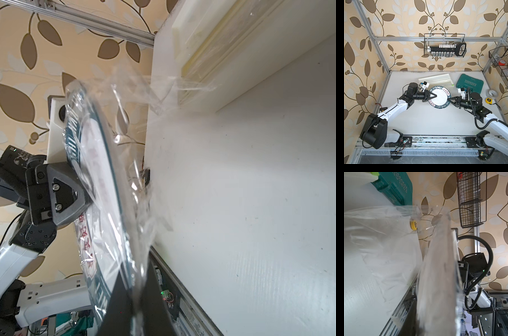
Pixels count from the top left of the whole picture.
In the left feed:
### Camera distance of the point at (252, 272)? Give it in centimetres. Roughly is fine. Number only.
29

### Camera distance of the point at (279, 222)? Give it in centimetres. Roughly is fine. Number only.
26

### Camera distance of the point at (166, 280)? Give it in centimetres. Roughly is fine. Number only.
50

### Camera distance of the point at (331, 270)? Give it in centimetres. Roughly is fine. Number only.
22

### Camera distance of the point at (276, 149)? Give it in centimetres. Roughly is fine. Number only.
27

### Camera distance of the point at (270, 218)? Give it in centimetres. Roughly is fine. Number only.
27

